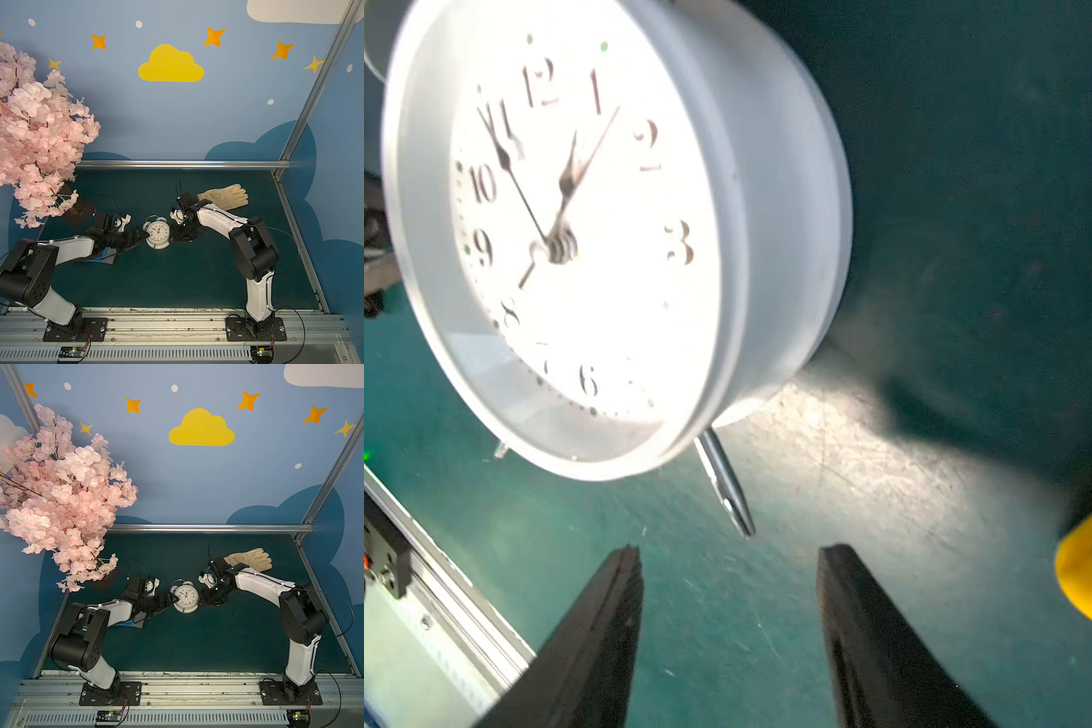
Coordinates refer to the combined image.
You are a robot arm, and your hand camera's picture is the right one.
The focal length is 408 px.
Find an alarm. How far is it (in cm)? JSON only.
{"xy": [592, 240], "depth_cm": 8.9}
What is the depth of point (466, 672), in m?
0.34
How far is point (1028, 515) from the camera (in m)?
0.10
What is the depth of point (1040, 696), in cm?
11.6
